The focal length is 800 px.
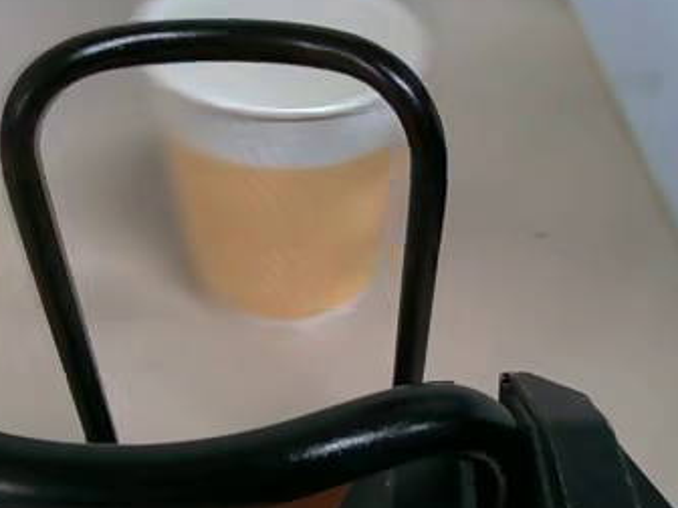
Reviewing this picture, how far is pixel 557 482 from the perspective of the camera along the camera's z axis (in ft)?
0.22

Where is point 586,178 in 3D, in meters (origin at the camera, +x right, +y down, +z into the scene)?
(0.096, -0.029, 0.309)

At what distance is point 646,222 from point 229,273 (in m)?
0.16

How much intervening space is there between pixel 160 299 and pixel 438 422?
19.7 centimetres

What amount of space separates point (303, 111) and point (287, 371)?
0.08m

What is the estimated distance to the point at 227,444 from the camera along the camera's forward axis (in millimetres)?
60

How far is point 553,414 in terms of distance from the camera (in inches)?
3.06

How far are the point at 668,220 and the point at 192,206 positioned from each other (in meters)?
0.18

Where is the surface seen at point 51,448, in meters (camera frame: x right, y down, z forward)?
(-0.022, 0.015, 0.061)

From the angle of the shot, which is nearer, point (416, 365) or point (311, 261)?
point (416, 365)

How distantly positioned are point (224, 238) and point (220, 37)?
0.369ft

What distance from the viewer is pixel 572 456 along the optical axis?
7.1 centimetres

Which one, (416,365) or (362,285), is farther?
(362,285)

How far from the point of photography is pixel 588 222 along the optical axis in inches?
11.41

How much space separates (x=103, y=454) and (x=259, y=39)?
0.233 feet

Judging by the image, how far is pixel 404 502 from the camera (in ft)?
0.23

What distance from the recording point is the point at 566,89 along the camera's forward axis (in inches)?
14.00

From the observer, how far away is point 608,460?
71mm

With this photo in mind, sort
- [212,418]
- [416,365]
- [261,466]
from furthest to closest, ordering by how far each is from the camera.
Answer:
[212,418] > [416,365] > [261,466]

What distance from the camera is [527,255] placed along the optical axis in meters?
0.28

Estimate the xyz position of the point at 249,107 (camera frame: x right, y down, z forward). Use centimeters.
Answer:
(-2.0, -3.3, 19.0)

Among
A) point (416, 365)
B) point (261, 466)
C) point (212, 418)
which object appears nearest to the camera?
point (261, 466)
